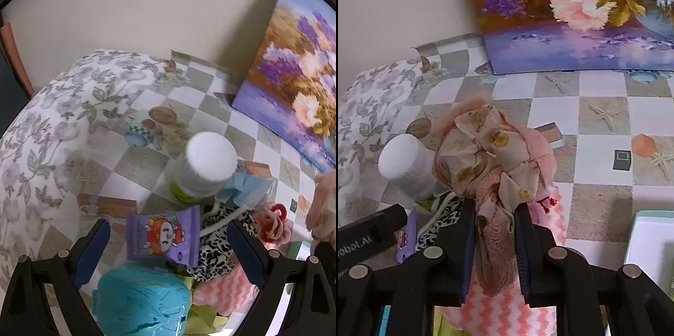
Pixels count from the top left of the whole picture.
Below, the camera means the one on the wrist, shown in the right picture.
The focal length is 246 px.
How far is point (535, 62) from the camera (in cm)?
35.7
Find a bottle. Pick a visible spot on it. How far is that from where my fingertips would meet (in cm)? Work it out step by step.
Where the fingertips would meet: pixel (493, 208), depth ≈ 12.9 cm
Bottle: pixel (406, 165), depth ≈ 21.6 cm
Ahead = object depth - fingertip depth = 21.6 - 12.9 = 8.7 cm
Right of the fingertips ≈ -8.0 cm
Down from the fingertips ≈ -1.4 cm
Total distance = sqrt(ahead^2 + right^2 + down^2) = sqrt(8.7^2 + (-8.0)^2 + (-1.4)^2) = 11.9 cm
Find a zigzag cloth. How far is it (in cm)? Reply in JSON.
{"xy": [503, 315], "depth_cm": 17.4}
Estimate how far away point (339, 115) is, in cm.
55.0
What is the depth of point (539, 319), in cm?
17.0
